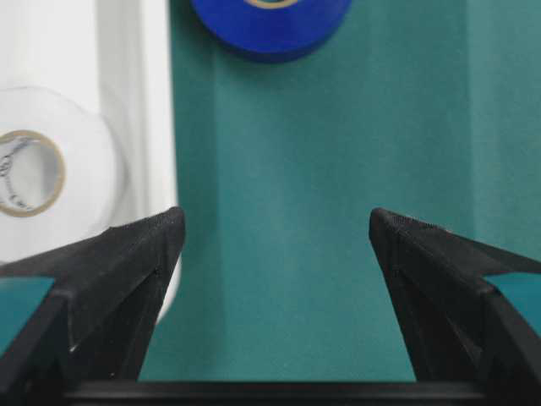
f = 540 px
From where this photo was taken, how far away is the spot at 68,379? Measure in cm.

10 cm

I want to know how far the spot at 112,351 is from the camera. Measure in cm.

13 cm

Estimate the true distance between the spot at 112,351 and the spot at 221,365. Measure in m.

0.12 m

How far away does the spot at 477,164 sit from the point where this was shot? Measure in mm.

242 mm

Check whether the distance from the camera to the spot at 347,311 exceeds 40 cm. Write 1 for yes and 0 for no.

0

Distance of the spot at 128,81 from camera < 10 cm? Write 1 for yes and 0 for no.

0

